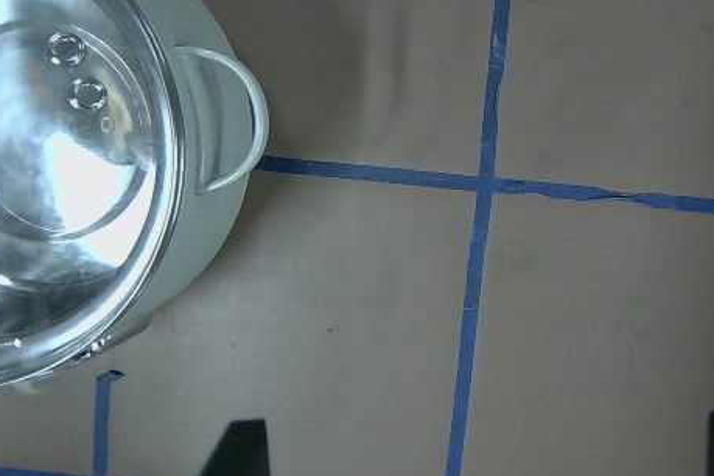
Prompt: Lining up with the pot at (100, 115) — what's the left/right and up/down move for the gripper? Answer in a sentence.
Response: To point right at the pot at (100, 115), I need to shift 21.1 cm to the left and 6.0 cm up.

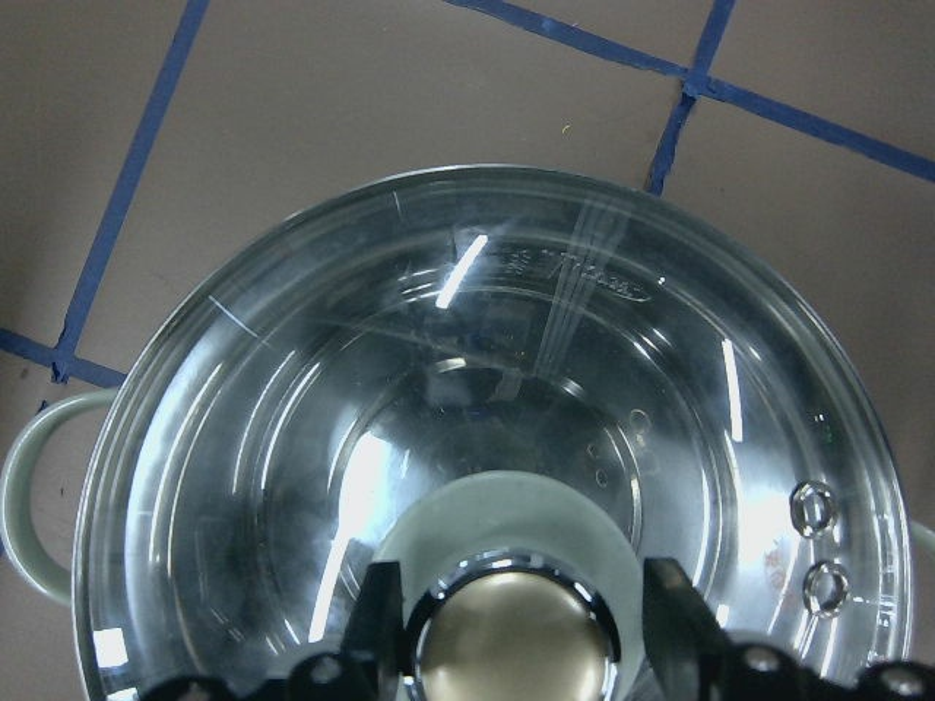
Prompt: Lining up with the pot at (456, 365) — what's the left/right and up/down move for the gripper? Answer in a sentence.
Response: To point right at the pot at (456, 365), I need to shift 1.8 cm to the left and 3.6 cm up.

